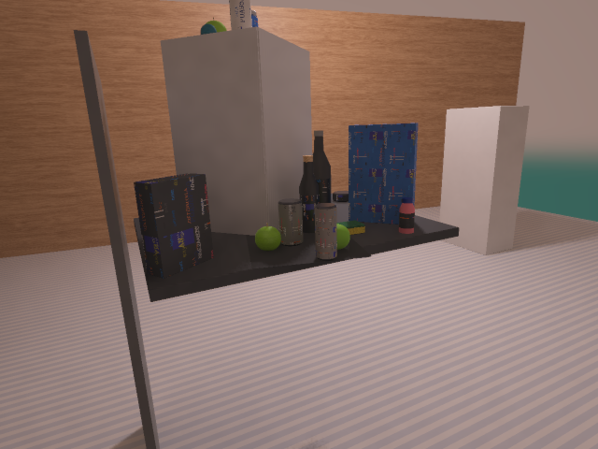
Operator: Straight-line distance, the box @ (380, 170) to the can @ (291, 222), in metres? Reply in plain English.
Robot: 0.37 m or so.
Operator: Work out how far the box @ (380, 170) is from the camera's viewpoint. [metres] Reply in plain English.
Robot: Approximately 1.18 m.
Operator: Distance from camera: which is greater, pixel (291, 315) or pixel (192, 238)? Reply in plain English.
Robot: Pixel (291, 315) is further.
